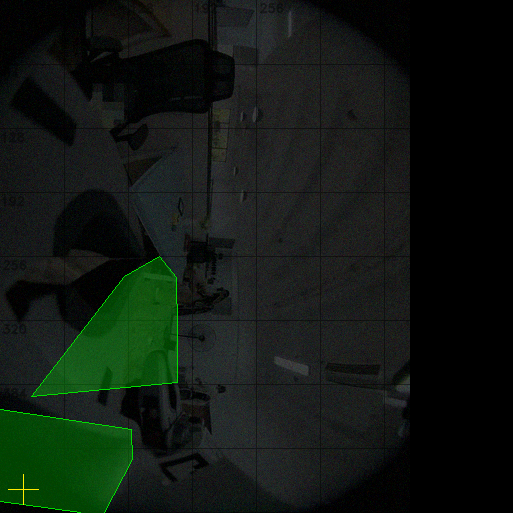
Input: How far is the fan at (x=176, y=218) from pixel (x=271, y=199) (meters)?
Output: 4.80
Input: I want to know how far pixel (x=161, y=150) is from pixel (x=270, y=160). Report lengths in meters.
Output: 5.22
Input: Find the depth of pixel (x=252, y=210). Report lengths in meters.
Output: 5.50
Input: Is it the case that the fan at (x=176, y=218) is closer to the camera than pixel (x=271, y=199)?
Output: Yes.
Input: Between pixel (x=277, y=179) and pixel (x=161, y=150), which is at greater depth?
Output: pixel (x=277, y=179)
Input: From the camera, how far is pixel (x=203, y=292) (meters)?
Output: 2.30
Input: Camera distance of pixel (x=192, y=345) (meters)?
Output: 2.82
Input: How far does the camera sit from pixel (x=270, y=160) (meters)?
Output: 3.81
